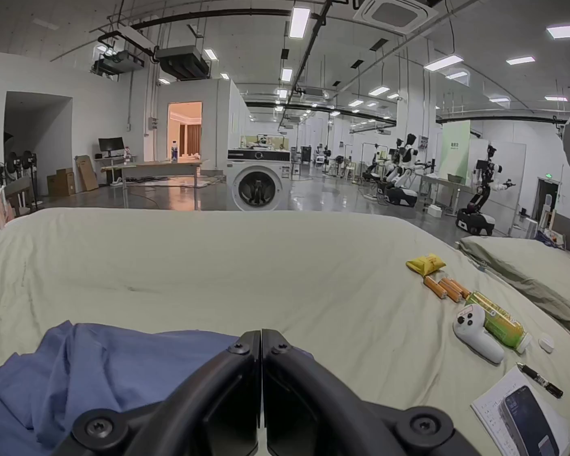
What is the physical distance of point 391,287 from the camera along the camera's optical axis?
0.48 metres

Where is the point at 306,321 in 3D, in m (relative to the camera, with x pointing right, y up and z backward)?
(0.038, -0.158, -0.372)

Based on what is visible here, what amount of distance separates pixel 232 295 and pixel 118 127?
23.789 ft

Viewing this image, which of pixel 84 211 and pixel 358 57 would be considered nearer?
pixel 84 211

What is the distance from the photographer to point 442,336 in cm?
32.7

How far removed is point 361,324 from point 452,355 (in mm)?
175

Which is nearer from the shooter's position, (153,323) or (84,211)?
(153,323)

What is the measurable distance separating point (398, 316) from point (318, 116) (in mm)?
8158

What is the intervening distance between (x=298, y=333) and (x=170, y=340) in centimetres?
19.5

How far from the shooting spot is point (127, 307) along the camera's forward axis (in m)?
0.33

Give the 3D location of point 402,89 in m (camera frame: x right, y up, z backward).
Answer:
(3.752, 4.316, -5.824)

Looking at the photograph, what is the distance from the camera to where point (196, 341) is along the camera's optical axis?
11.21 inches

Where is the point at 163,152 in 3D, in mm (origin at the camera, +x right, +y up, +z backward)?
(-3769, 2414, -6314)

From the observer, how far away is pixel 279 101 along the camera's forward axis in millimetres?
7314

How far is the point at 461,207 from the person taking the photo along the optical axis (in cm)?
412.7

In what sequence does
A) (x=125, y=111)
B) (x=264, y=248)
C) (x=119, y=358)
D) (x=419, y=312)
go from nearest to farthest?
(x=119, y=358)
(x=419, y=312)
(x=264, y=248)
(x=125, y=111)

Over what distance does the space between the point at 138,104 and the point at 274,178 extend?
5.97 metres

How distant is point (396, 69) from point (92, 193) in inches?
385.56

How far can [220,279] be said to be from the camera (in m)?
0.47

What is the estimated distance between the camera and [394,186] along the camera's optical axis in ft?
15.29

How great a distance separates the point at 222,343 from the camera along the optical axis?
0.29 metres

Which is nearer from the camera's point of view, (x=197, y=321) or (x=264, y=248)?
(x=197, y=321)

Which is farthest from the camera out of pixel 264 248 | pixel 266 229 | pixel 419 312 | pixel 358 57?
pixel 358 57
